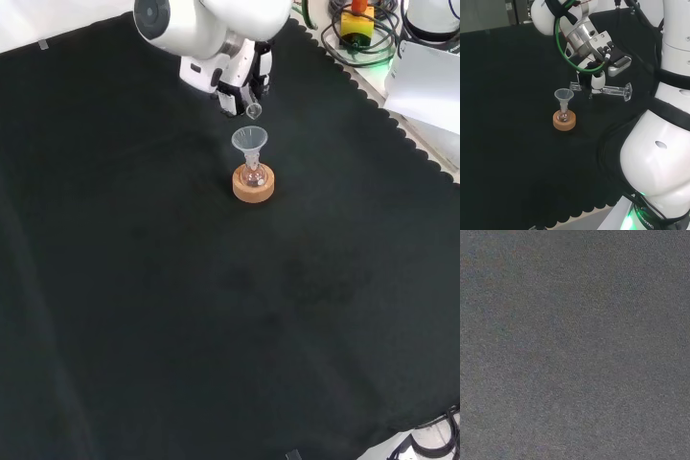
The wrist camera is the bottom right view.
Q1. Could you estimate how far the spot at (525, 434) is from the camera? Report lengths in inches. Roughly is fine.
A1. 11 in

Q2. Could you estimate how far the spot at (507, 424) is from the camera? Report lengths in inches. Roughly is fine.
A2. 11 in

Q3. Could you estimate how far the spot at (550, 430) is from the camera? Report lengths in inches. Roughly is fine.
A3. 11 in

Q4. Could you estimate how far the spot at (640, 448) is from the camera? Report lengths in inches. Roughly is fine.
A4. 11 in

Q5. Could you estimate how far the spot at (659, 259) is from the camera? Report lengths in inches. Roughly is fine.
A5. 10 in

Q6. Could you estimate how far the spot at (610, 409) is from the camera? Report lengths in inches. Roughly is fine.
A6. 11 in

